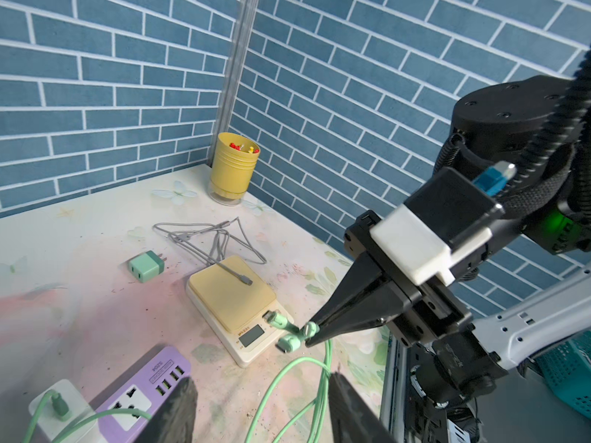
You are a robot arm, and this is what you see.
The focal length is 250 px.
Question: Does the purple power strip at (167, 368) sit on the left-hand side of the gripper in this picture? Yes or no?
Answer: yes

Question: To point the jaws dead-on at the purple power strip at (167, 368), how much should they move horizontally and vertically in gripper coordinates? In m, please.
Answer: left: 0.123m, down: 0.201m

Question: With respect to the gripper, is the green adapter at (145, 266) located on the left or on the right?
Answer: left

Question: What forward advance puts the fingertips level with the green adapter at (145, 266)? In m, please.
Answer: 0.300m

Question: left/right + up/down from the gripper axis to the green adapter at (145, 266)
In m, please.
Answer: left: 0.201m, down: 0.149m

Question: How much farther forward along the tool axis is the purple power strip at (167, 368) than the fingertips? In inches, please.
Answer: 6.1in

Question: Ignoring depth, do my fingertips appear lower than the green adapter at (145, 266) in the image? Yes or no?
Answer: yes

